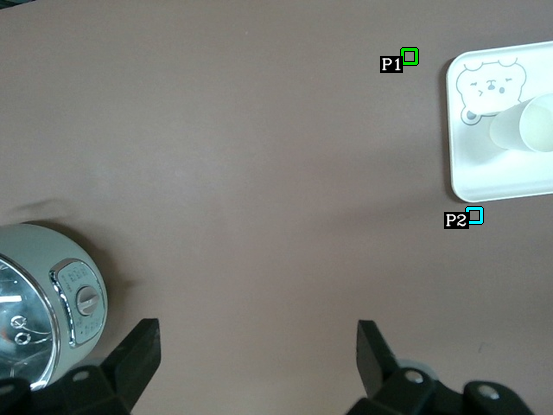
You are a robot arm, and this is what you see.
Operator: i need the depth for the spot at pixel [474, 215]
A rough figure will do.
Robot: 526 mm
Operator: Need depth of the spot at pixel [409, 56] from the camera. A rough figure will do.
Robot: 497 mm
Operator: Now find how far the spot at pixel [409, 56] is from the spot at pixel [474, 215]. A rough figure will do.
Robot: 266 mm
